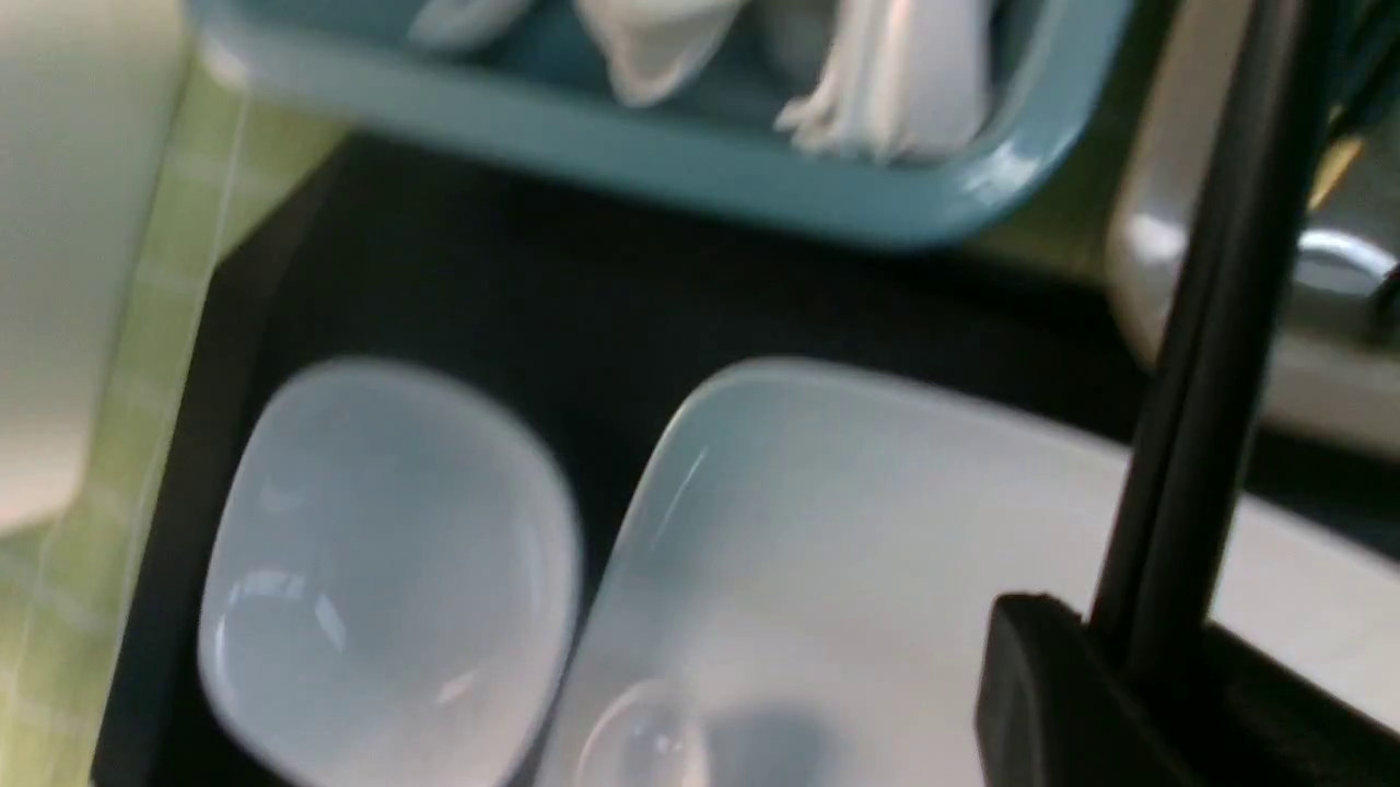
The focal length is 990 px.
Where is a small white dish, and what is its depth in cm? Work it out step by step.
Position in the image: (386, 613)
Endpoints: (217, 540), (571, 632)
Apparent size = √((571 - 217)² + (632 - 540)²) = 366 px
True size ≈ 12.1 cm
Distance = focal length × true size / apparent size = 990 × 12.1 / 366 = 32.7 cm
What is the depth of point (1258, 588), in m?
0.263
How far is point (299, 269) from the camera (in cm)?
34.5
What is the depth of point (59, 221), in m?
0.335
